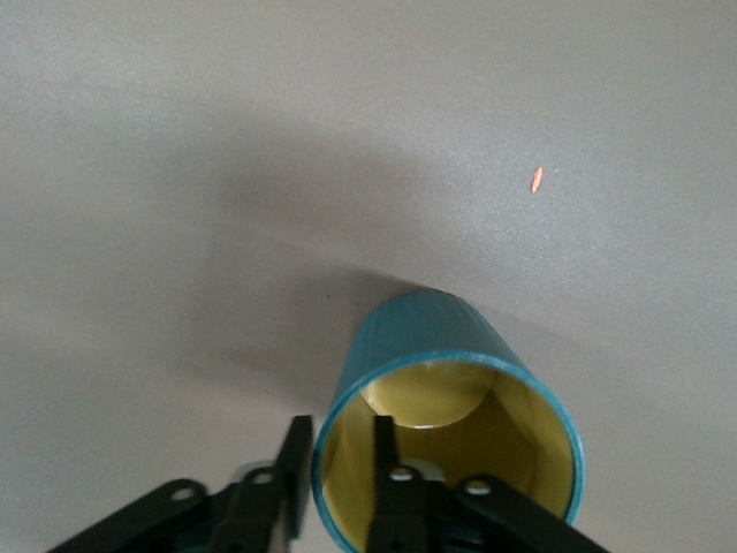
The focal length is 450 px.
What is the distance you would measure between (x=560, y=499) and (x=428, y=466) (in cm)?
4.0

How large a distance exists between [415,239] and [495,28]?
0.096 metres

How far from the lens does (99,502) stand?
9.56 inches

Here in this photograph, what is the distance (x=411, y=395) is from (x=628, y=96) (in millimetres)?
163

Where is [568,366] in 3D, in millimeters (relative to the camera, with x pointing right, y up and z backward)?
(95, -43, -213)

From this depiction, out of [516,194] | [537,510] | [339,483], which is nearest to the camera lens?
[537,510]

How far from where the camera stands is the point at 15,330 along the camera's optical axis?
227mm

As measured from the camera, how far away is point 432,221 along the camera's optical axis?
205mm

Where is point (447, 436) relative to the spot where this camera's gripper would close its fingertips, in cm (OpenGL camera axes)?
(4.6, -1.3, -4.1)

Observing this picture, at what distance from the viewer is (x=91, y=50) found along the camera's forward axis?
0.655 feet

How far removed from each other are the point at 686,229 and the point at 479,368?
0.112 metres

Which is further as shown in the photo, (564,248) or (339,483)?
(564,248)

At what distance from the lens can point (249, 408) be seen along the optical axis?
0.227 meters

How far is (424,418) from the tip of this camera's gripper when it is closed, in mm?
60

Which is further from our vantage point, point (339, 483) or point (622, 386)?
point (622, 386)

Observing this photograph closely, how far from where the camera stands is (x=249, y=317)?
21.8cm

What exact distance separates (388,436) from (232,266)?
0.382ft

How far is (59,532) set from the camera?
0.248 m

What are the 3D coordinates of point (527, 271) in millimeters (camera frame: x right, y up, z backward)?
(73, 3, -206)

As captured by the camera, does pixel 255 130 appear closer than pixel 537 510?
No

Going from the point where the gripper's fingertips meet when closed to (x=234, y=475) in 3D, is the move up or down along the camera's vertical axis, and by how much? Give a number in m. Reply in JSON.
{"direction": "down", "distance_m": 0.044}

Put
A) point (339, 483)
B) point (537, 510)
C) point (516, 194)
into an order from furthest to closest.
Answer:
point (516, 194) > point (339, 483) > point (537, 510)

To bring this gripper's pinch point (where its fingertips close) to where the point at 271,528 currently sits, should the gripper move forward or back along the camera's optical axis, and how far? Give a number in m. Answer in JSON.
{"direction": "back", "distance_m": 0.073}

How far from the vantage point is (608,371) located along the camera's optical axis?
0.213m

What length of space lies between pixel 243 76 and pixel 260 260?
0.083 m

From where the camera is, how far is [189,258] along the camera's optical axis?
0.215 meters

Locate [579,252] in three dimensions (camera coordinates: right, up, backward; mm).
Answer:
(96, 12, -203)
